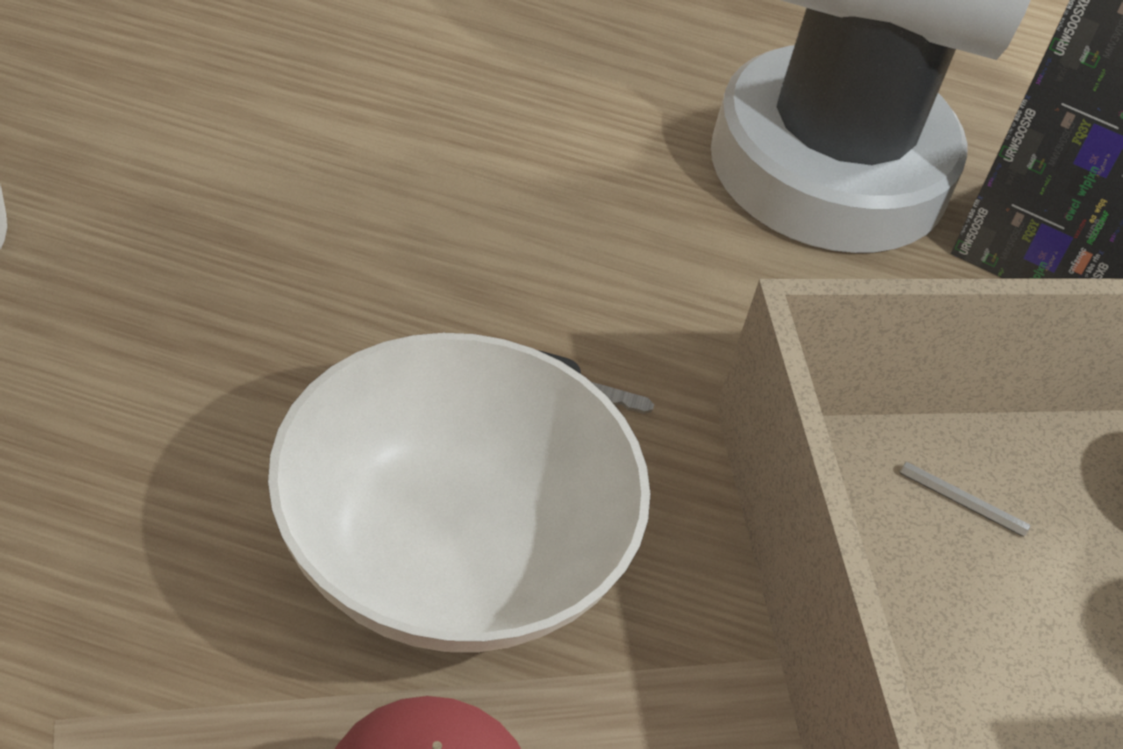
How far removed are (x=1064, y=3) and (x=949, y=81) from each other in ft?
0.384

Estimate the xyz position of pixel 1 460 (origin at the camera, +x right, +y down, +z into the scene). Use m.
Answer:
(-0.204, 0.031, 0.545)

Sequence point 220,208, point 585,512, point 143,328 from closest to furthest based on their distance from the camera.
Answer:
point 585,512
point 143,328
point 220,208

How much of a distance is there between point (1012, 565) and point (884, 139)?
0.198 metres

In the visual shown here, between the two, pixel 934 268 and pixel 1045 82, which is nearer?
pixel 1045 82

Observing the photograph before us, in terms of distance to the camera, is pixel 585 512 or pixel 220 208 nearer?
pixel 585 512

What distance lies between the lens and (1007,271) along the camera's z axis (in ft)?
2.231

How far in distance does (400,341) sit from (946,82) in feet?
1.218

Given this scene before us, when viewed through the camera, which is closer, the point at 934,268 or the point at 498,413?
the point at 498,413

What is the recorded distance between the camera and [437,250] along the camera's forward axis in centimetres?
64.6

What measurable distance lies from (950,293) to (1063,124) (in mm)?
111

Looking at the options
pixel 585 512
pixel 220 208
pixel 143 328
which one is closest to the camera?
pixel 585 512

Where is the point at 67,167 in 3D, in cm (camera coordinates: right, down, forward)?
(-21.4, -9.0, 64.8)

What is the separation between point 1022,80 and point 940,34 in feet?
0.662

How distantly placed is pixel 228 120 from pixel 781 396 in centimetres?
30.1

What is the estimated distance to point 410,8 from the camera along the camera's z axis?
2.479ft

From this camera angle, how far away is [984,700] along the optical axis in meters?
0.533

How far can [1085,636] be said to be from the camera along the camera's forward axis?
0.557 metres

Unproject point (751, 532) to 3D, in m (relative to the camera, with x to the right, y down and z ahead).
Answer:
(0.072, 0.060, 0.566)

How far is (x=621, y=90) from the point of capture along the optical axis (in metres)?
0.736

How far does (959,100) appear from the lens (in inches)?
30.28

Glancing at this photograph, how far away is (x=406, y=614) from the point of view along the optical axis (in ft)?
1.704

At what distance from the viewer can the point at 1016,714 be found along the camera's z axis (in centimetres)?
53.1
